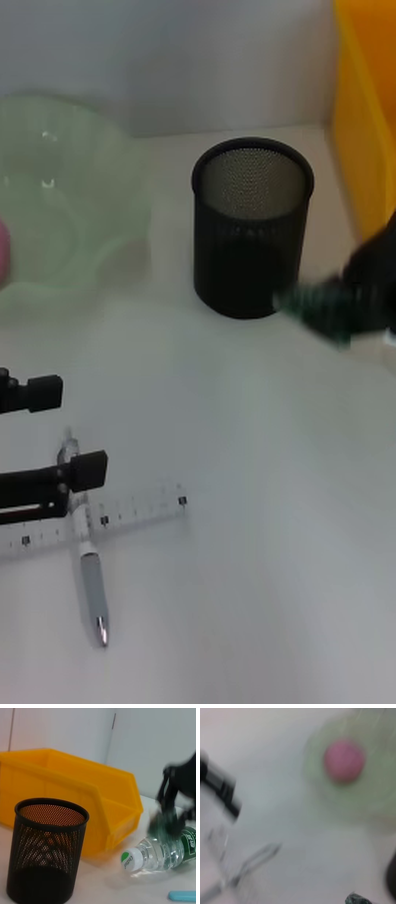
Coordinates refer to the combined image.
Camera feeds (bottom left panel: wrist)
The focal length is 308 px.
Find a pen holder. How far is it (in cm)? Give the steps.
Position in the image: (46, 860)
Edges: (10, 849), (79, 857)
Size in pixels = √((79 − 10)² + (857 − 849)²) = 69 px
Physical size ≈ 7.5 cm
Depth = focal length × physical size ÷ size in pixels = 308 × 7.5 ÷ 69 = 33.5 cm
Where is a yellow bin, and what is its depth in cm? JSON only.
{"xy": [64, 792], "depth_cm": 45.3}
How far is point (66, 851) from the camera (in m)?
0.339
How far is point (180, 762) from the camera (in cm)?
84.2
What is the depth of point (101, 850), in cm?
45.3
